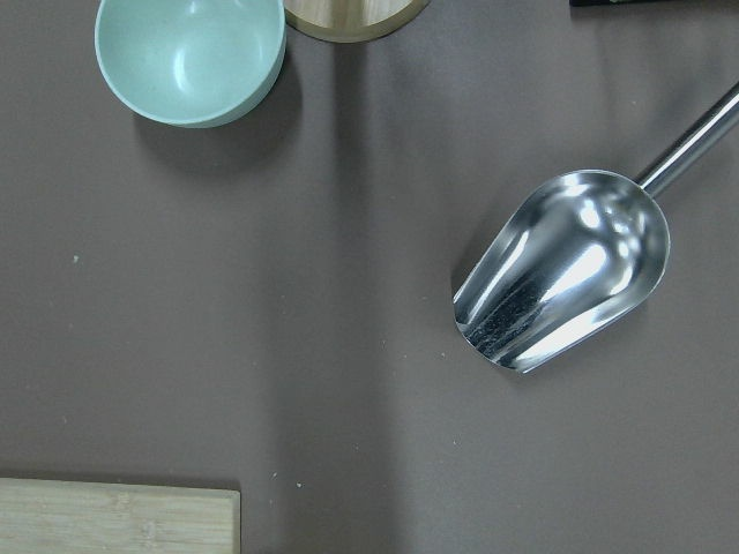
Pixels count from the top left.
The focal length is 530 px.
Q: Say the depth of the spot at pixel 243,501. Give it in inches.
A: 16
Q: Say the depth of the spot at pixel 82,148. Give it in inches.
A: 17
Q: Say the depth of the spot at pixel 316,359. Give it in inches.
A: 16
